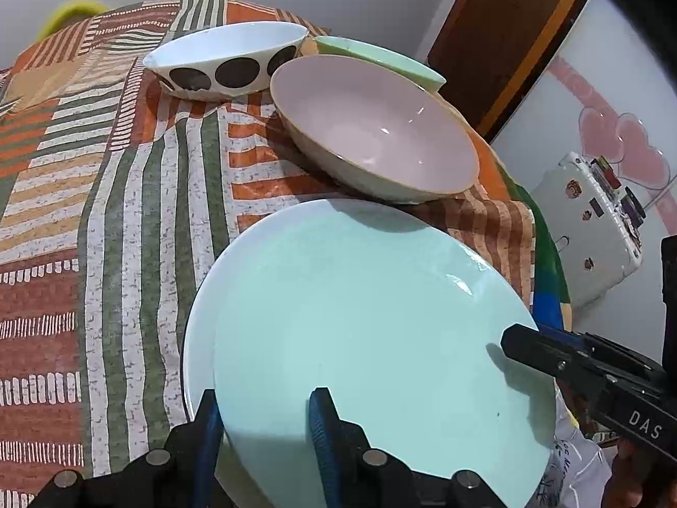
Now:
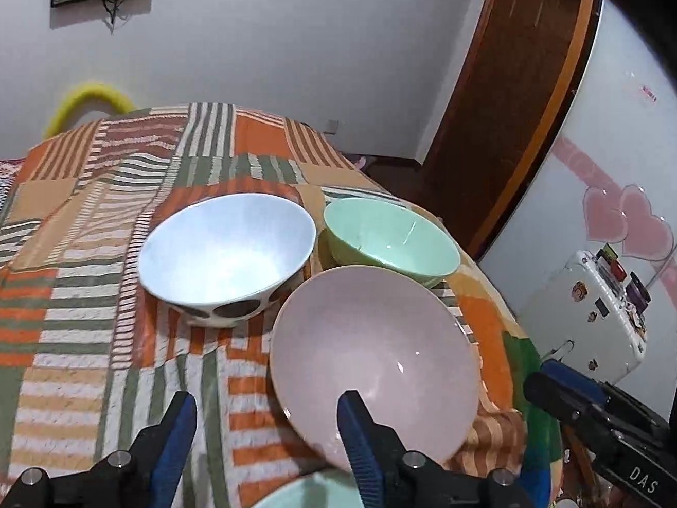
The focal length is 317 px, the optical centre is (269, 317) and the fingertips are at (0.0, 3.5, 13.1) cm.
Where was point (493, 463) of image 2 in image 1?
[505, 255]
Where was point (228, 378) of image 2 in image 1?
[228, 124]
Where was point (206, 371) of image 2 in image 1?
[206, 122]
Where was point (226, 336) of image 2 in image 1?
[226, 102]
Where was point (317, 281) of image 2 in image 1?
[309, 60]
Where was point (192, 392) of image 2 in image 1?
[191, 146]
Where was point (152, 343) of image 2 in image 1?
[152, 127]
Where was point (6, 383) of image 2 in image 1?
out of view
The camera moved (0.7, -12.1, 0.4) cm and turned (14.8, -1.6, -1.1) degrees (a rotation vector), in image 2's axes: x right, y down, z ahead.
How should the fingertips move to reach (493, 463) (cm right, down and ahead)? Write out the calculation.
In image 1: (505, 255)
Lens distortion: too large to triangulate
Estimated depth ≈ 20.2 cm
Right of the camera ≈ 19.5 cm
Down from the camera ≈ 12.7 cm
Offset = (right, down, depth) - fingertips = (19.5, 12.7, 20.2) - (0.0, 3.5, 13.1) = (19.5, 9.2, 7.1) cm
Between the fingers? no
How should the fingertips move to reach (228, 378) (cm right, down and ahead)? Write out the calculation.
In image 1: (228, 124)
Lens distortion: too large to triangulate
Estimated depth ≈ 20.9 cm
Right of the camera = (x - centre x) · depth / focal length = (228 - 269) · 20.9 / 317 = -2.7 cm
Down from the camera = (y - centre y) · depth / focal length = (378 - 317) · 20.9 / 317 = 4.0 cm
Offset = (right, down, depth) - fingertips = (-2.7, 4.0, 20.9) - (0.0, 3.5, 13.1) = (-2.7, 0.5, 7.8) cm
Between the fingers? no
